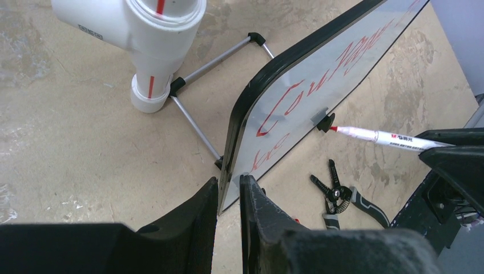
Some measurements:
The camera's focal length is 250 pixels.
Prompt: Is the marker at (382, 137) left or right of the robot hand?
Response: right

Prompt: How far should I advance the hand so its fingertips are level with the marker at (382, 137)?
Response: 3.6 cm

